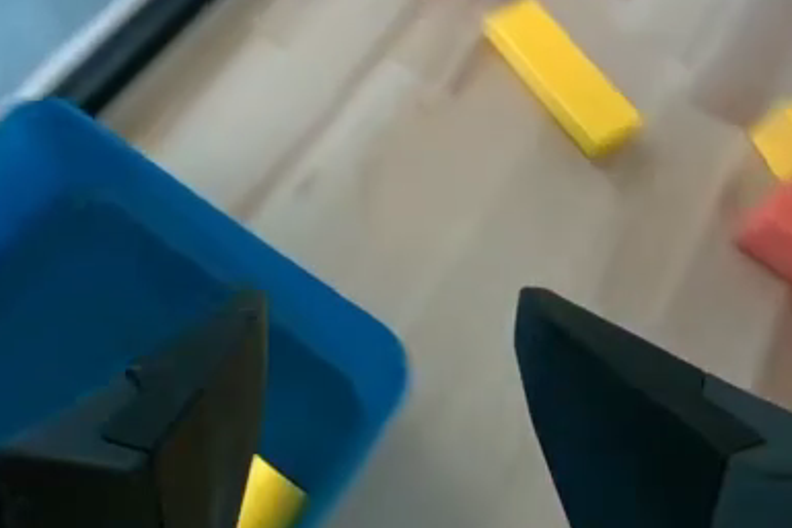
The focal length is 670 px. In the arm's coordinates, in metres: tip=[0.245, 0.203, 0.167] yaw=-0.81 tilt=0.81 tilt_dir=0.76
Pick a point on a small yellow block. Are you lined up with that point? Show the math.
Small yellow block: pixel (268, 504)
Going straight down, the gripper lands at: (376, 430)
Error right in the image ≈ -0.038 m
Error up in the image ≈ -0.022 m
Image right, in the arm's axes = (cos(yaw), sin(yaw)) = (cos(-0.81), sin(-0.81)) = (0.689, -0.724)
Image up, in the arm's axes = (-sin(yaw), cos(yaw)) = (0.724, 0.689)
Move = error right × image right + error up × image up = -0.038 × (0.689, -0.724) + (-0.022) × (0.724, 0.689) = (-0.042, 0.012) m
New position = tip + move = (0.245, 0.203) + (-0.042, 0.012) = (0.203, 0.215) m
Length of the move = √((-0.042)² + 0.012²) = 0.044 m
Lined up (within 0.02 m)? 0.044 ≥ 0.02, so no
